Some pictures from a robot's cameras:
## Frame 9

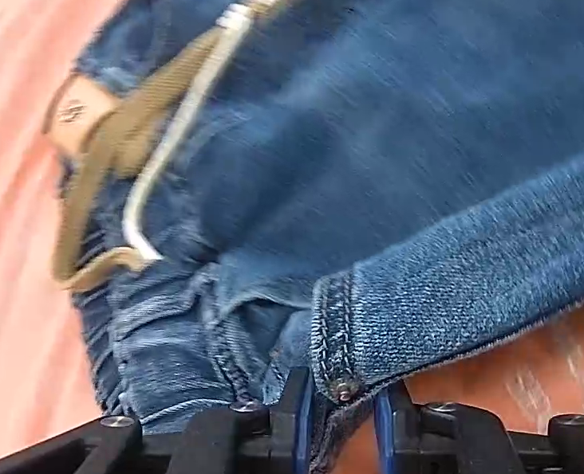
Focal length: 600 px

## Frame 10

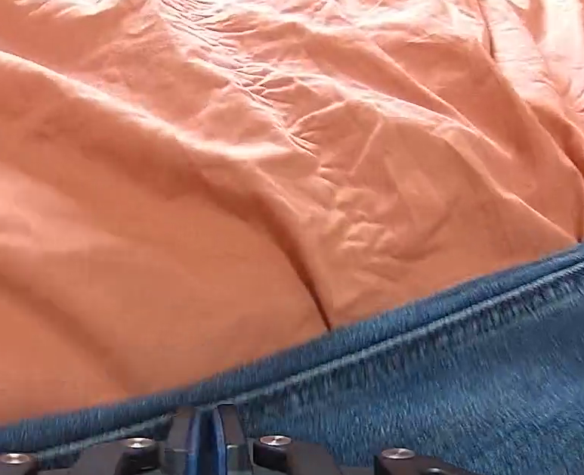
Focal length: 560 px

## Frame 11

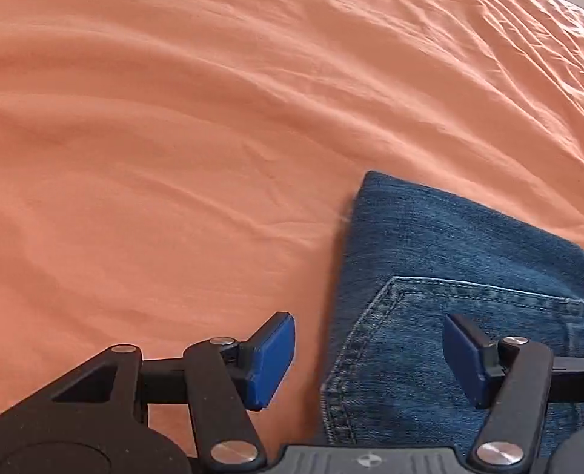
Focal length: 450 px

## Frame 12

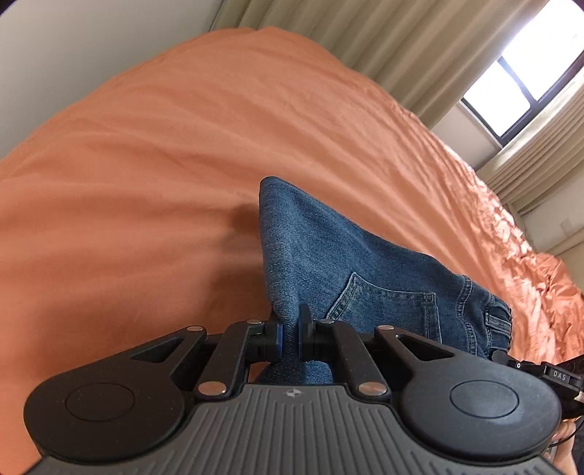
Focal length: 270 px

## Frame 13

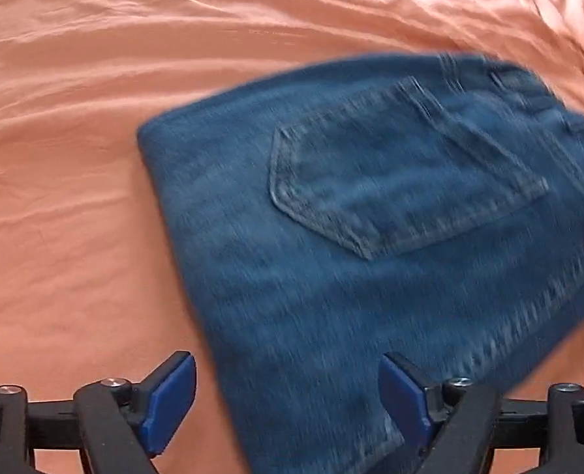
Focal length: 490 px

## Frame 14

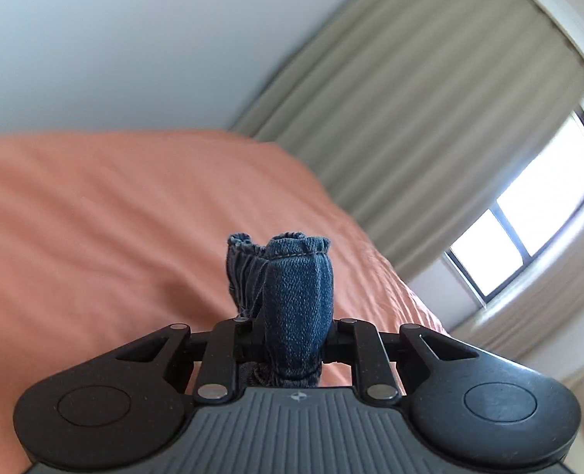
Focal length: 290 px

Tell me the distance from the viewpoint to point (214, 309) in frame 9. Approximately 9.5 inches
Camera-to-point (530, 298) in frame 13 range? Approximately 9.5 inches
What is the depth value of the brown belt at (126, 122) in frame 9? Approximately 12.4 inches
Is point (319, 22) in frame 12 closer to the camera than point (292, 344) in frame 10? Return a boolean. False
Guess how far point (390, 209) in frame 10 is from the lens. Approximately 8.4 inches
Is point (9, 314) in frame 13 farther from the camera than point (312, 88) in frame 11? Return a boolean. False
